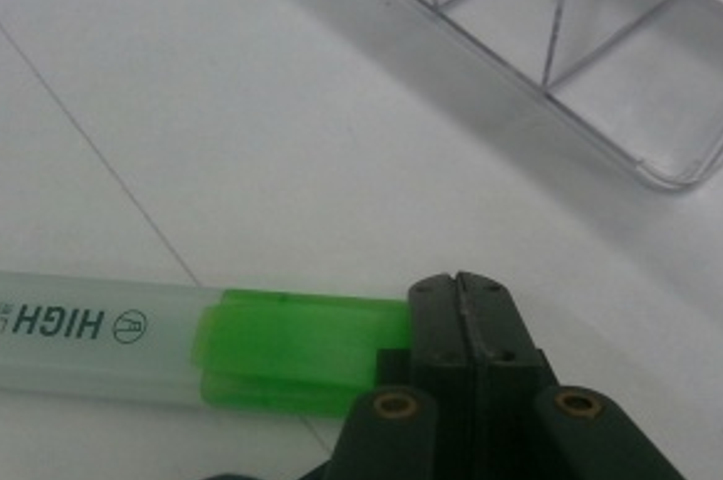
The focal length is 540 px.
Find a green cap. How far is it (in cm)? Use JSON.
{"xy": [288, 345], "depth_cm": 10.2}
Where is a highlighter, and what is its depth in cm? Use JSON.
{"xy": [25, 332], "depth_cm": 10.7}
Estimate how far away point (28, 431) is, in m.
0.11
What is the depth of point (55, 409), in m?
0.12
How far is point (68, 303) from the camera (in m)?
0.11
